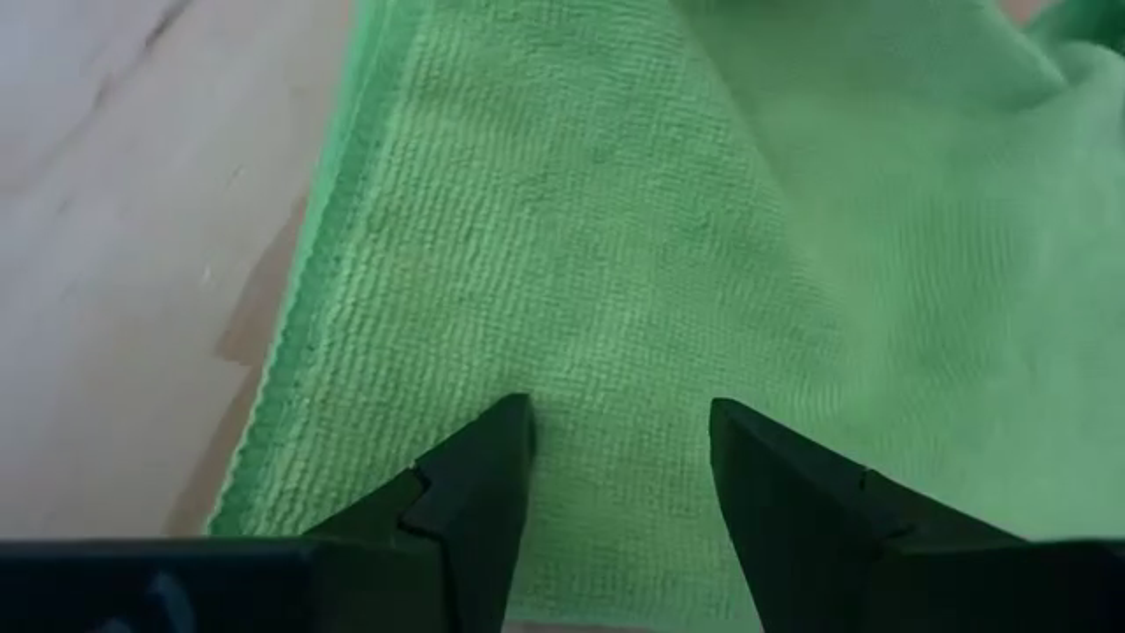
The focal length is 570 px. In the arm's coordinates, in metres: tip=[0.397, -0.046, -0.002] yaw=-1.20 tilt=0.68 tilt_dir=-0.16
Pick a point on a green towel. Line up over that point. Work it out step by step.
Green towel: pixel (670, 204)
Going straight down, the gripper lands at: (619, 421)
Offset right in the image ≈ 0.009 m
Offset up in the image ≈ 0.044 m
Image right, in the arm's axes = (cos(yaw), sin(yaw)) = (cos(-1.20), sin(-1.20)) = (0.362, -0.932)
Image up, in the arm's axes = (-sin(yaw), cos(yaw)) = (0.932, 0.362)
Move = offset right × image right + offset up × image up = 0.009 × (0.362, -0.932) + 0.044 × (0.932, 0.362) = (0.044, 0.008) m
Target = tip + move = (0.397, -0.046) + (0.044, 0.008) = (0.441, -0.038) m
Distance to move = √(0.044² + 0.008²) = 0.045 m
Lined up before moving (within 0.02 m)? 0.045 ≥ 0.02, so no
